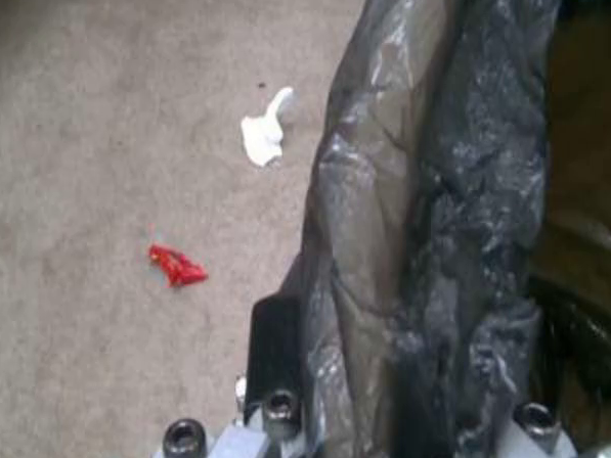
Q1. Which has the lower depth value, point 245,281 or the white tissue at 267,127?
A1. Out of point 245,281 and the white tissue at 267,127, closest to the camera is point 245,281.

Q2. How far away does the tiny red wrapper at 177,265 sit from the point where this was shot?
A2. As far as I can tell, the tiny red wrapper at 177,265 is 68.0 centimeters from the camera.

Q3. Estimate how far the white tissue at 267,127 lies from point 120,233 in the physical scene.
A3. The 3D distance between point 120,233 and the white tissue at 267,127 comes to 26.1 centimeters.

